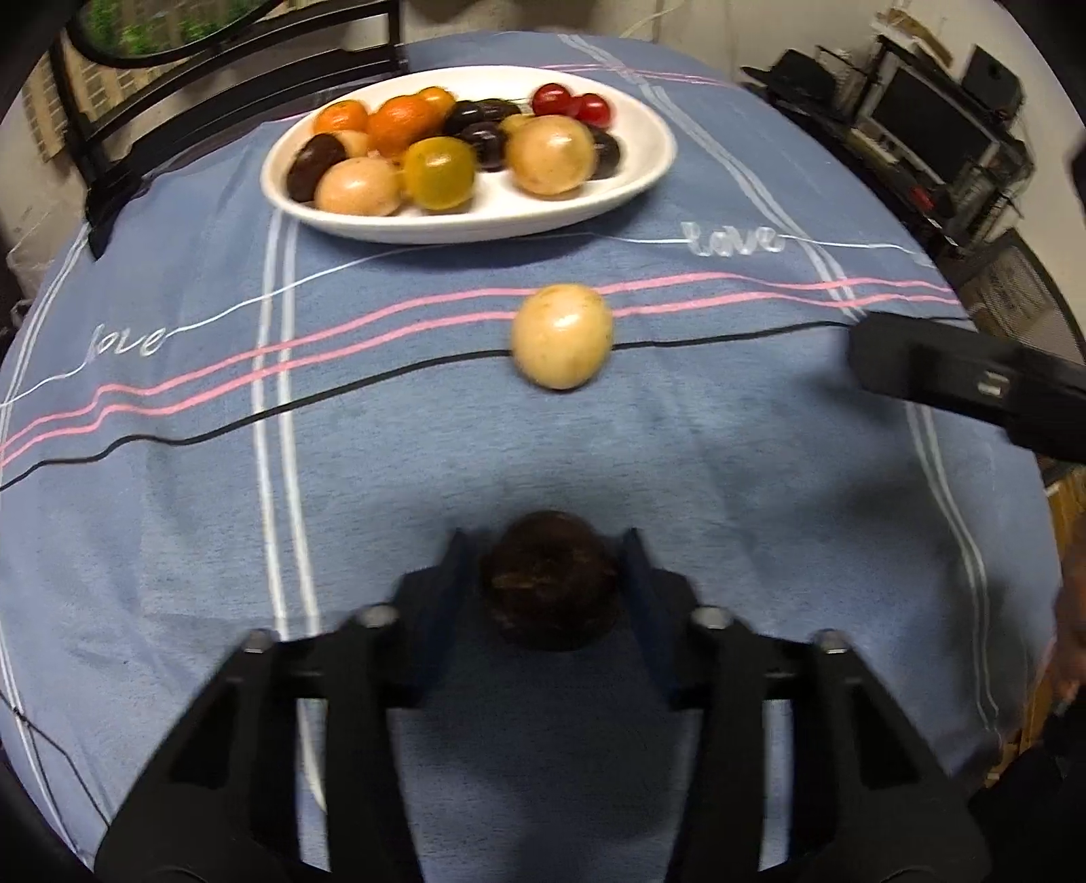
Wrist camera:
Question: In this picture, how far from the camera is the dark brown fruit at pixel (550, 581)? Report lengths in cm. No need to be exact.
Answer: I'd estimate 11 cm.

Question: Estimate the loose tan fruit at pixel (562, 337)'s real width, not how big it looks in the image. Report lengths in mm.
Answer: I'd say 36 mm.

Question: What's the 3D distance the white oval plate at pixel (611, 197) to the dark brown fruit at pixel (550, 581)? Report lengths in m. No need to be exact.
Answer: Around 0.16 m.

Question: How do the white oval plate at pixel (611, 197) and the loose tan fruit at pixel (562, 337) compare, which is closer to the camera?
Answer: The loose tan fruit, by the look of it.

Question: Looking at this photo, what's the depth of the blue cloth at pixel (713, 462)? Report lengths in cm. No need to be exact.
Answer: Roughly 15 cm.

